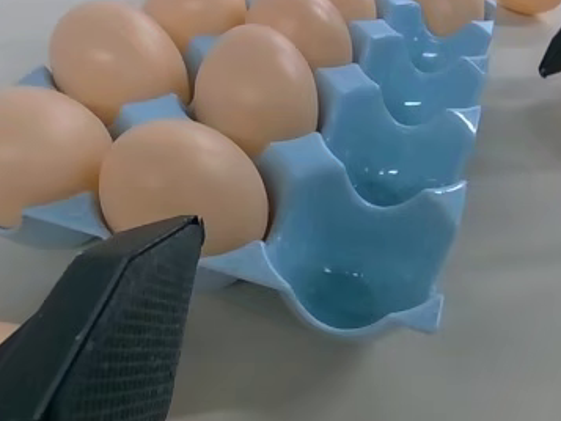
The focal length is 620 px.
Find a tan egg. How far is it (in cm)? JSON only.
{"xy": [27, 148], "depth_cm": 15.3}
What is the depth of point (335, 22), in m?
0.232
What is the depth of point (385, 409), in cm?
15.4
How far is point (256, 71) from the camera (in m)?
0.192
